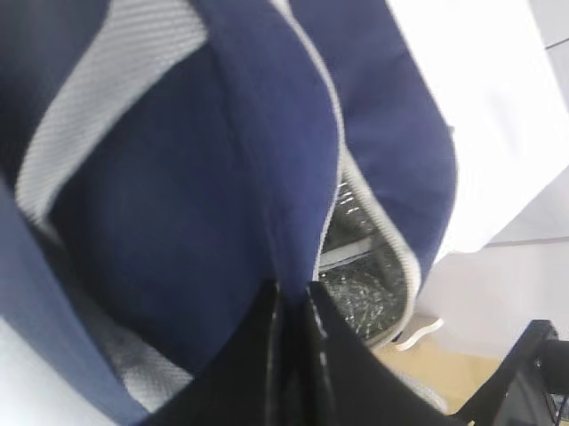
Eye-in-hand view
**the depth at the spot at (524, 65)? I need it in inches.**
27.8 inches

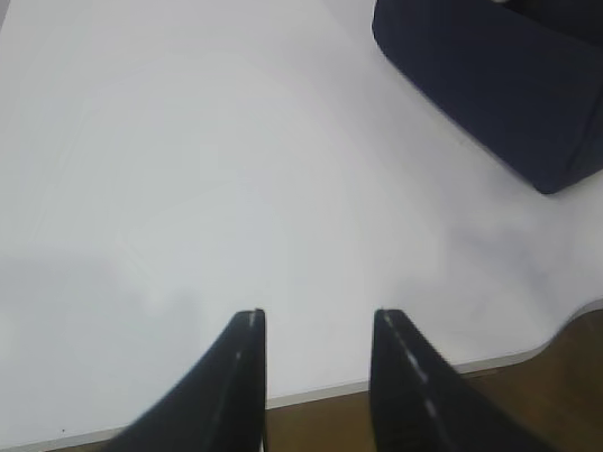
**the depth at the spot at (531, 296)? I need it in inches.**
14.1 inches

